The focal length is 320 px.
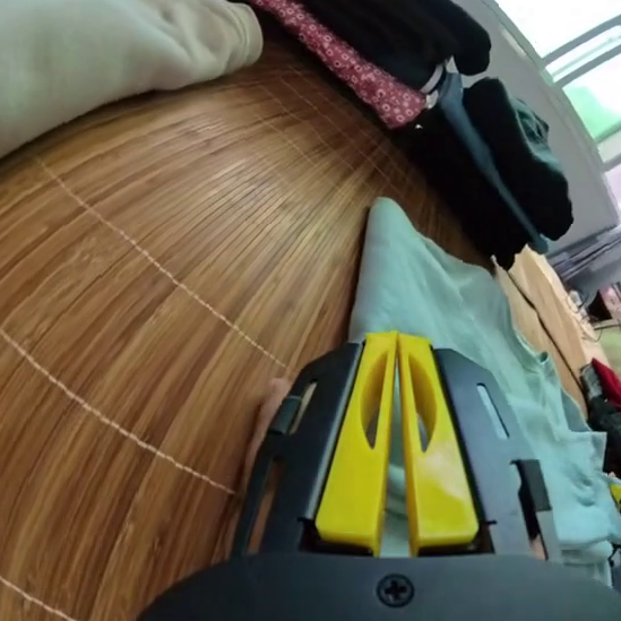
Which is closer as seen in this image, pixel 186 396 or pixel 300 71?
pixel 186 396

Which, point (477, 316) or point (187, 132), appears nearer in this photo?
point (187, 132)

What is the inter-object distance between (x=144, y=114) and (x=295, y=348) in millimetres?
196

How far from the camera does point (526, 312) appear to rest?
592 millimetres

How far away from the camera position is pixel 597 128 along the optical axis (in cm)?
146.6

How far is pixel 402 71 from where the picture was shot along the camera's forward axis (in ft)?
1.34

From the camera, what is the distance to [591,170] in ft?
5.20

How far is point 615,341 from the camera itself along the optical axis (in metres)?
1.35

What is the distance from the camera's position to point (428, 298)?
0.907 ft

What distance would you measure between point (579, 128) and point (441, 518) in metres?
2.58

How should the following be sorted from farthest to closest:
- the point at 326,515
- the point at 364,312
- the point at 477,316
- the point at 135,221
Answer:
the point at 477,316 > the point at 364,312 > the point at 135,221 > the point at 326,515

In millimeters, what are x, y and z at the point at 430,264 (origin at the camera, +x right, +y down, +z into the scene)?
(116, -48, 300)

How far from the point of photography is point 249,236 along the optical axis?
204 millimetres

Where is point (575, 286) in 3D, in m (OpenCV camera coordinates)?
(2.090, -0.250, 1.980)

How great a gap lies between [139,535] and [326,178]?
0.30m

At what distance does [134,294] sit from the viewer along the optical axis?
141mm

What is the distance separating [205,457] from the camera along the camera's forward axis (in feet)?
0.41

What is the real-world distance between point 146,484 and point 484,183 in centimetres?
58.2

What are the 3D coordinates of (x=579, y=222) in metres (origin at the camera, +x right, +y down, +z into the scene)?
(2.029, -0.767, 1.854)

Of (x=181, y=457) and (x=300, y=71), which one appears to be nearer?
(x=181, y=457)

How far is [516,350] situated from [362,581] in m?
0.47

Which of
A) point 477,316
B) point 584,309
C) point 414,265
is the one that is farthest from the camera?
point 584,309
